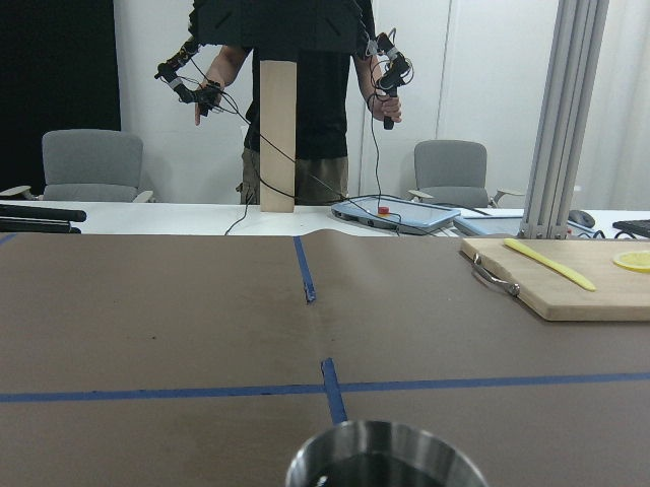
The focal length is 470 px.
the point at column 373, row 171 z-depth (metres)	2.65
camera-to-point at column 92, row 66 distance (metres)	2.19
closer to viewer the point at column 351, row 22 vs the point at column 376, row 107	point at column 351, row 22
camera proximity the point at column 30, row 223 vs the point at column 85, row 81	point at column 30, row 223
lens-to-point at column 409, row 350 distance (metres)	0.41
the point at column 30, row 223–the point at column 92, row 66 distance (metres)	1.59
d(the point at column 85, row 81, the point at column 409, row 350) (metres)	2.32
